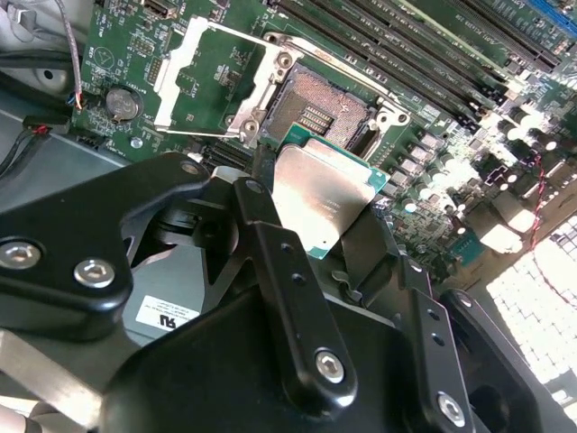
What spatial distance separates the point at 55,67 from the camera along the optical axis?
0.750ft

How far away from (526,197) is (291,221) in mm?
180

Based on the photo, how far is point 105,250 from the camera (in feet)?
0.217

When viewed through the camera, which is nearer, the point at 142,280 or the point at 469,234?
the point at 142,280

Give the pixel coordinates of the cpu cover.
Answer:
[170, 77]

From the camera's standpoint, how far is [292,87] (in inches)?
8.48

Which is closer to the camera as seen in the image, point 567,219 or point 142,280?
point 142,280

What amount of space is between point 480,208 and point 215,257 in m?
0.220

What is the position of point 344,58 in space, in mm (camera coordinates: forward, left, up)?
(207, -33, 91)

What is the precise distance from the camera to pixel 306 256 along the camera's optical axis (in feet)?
0.286

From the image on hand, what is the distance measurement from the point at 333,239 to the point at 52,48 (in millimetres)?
220

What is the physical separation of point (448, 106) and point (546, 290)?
129 mm

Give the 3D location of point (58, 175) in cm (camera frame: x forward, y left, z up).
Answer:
(21.4, 13.9, 2.4)

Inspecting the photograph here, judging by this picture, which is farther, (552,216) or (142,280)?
(552,216)

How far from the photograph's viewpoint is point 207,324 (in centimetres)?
6.6

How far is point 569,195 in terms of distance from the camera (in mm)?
226

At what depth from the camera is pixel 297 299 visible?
0.237ft

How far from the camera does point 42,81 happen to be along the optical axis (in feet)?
0.780
